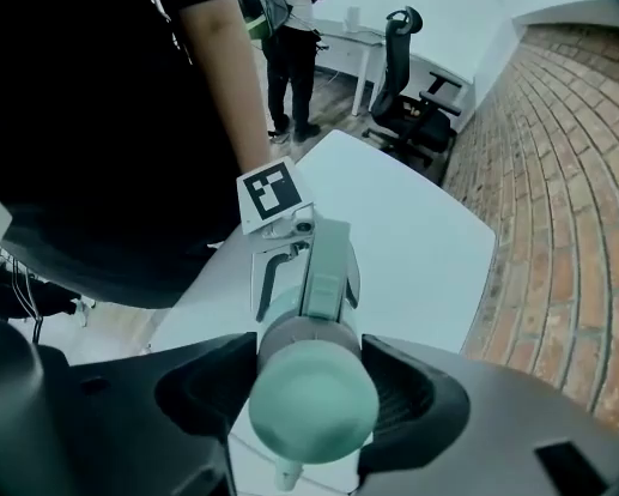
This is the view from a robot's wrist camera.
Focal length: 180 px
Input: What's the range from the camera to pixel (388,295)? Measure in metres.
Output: approximately 0.356m
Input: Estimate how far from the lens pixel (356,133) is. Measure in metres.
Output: approximately 1.475m
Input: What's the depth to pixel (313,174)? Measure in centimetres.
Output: approximately 45.2cm
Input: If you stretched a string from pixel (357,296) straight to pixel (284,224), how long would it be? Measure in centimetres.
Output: approximately 12.8cm
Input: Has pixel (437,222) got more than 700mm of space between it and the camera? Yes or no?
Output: no
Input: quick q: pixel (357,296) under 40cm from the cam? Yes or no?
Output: yes
